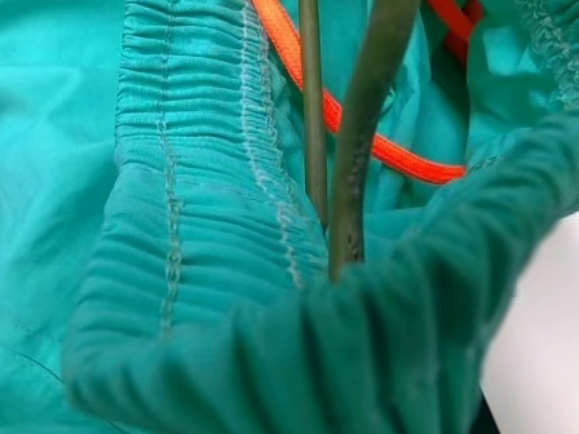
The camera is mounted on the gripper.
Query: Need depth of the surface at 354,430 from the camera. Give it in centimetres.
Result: 6.3
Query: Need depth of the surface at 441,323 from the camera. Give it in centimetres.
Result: 6.5
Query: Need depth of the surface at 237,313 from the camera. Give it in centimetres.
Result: 6.2
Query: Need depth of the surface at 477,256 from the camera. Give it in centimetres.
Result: 6.6
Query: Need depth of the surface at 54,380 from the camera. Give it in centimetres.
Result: 8.9
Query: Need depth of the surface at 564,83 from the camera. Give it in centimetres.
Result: 8.5
